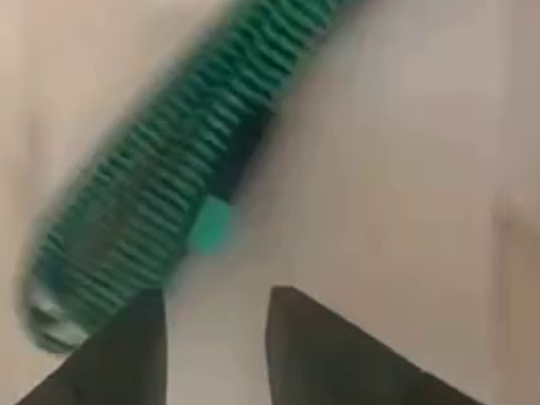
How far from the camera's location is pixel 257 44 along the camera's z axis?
0.414 ft

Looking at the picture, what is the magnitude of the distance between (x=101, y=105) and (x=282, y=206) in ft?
0.15

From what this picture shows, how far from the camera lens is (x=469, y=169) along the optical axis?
0.426 feet

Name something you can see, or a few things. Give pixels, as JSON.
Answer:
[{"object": "green cable", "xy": [214, 159]}]

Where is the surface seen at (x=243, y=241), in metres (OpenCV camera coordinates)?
(-0.006, 0.008, 0.138)

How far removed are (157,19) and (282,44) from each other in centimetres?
3.0

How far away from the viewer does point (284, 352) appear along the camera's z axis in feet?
0.31

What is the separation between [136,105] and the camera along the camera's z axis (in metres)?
0.14

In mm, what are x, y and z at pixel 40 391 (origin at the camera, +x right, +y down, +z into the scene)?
(-24, 20, 66)

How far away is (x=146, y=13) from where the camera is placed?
0.455 ft

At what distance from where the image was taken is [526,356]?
5.12 inches

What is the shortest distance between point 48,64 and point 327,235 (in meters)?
0.07

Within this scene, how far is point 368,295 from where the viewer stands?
0.13m

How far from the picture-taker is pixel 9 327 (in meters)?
0.15

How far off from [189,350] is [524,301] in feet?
0.21
